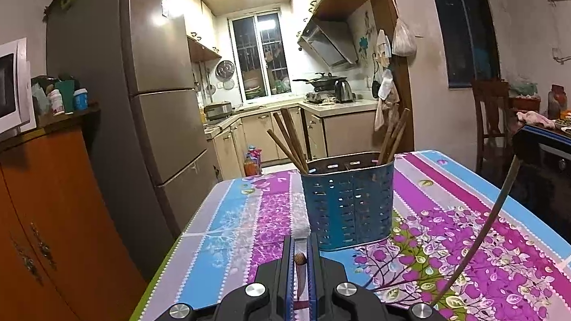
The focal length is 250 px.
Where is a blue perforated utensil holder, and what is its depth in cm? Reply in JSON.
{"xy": [347, 190], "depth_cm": 36.9}
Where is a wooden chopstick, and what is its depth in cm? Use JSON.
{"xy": [287, 152], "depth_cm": 36.6}
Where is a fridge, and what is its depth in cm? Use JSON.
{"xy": [118, 39], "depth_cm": 62.7}
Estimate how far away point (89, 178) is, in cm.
67.0
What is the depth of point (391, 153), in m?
0.378
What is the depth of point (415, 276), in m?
0.312
